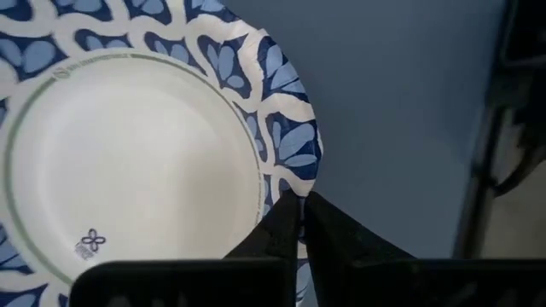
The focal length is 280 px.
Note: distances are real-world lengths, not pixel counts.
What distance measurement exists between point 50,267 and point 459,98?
8.62 inches

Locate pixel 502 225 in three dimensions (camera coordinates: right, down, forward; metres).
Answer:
(0.133, 0.041, 0.160)

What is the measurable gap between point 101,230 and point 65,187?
26mm

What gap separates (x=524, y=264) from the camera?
0.114 feet

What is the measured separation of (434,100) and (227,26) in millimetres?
115

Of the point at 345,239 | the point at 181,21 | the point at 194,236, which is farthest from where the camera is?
the point at 194,236

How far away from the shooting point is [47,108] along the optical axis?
0.394ft

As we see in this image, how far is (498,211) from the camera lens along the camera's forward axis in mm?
159

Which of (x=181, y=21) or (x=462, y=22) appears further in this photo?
(x=462, y=22)

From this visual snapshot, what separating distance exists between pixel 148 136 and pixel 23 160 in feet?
0.178

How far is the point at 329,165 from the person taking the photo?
14.8 centimetres

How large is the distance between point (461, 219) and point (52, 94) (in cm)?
21.8

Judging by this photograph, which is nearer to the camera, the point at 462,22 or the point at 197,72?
the point at 197,72

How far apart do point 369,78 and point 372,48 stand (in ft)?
0.050

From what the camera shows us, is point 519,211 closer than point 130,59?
No

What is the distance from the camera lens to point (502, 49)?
5.80 inches

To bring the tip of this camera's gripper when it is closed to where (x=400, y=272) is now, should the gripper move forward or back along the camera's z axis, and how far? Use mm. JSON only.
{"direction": "back", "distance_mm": 71}

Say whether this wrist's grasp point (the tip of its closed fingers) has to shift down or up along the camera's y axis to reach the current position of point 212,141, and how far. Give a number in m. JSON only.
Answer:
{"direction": "up", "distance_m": 0.026}

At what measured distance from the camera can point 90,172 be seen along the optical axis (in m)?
0.126

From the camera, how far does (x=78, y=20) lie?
109 millimetres

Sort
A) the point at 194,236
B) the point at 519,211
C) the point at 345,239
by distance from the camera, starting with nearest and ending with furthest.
the point at 345,239
the point at 194,236
the point at 519,211

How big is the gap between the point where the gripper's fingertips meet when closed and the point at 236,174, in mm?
36

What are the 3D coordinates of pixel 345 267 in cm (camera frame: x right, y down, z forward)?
(1.5, 2.4, 5.9)

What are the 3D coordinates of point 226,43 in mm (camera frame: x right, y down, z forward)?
(-19, -45, 109)

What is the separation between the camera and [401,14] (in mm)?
141

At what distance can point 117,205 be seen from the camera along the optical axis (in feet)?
0.421

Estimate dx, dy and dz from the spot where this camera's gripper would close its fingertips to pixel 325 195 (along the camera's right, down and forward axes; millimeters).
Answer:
(17, 2, 41)
